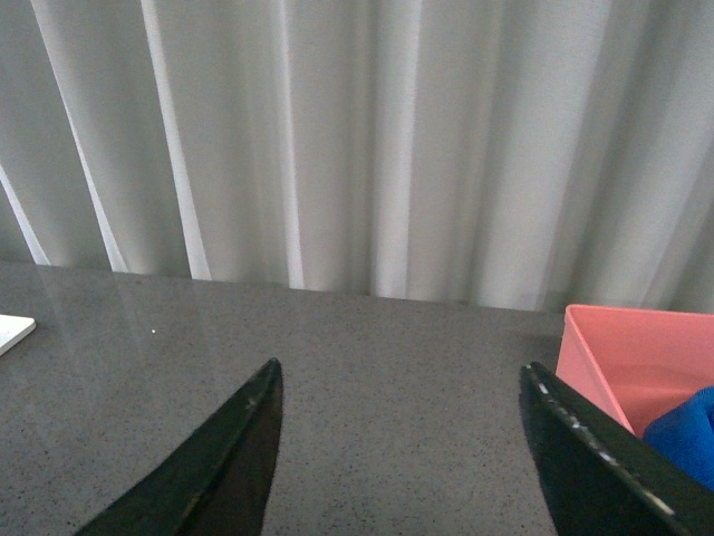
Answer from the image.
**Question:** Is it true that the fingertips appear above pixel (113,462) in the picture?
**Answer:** Yes.

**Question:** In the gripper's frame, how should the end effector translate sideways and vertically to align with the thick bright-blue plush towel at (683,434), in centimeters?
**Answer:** 25.8 centimeters to the right / 22.5 centimeters down.

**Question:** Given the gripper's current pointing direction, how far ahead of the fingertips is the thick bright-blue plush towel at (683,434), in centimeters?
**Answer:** 17.1 centimeters.

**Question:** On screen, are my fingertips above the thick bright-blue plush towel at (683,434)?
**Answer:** Yes.

